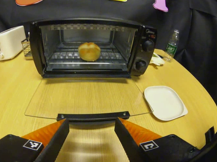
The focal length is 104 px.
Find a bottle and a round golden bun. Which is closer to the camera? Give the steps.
Bottle: at (172, 45), depth ≈ 39.6 cm
Round golden bun: at (89, 51), depth ≈ 28.4 cm
Compare the depths: 28.4 < 39.6
Answer: round golden bun
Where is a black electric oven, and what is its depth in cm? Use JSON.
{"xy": [147, 51], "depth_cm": 25.1}
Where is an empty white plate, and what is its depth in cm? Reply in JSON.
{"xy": [165, 106], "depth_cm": 23.1}
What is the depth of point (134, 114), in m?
0.220
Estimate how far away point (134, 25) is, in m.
0.217
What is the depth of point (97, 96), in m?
0.263
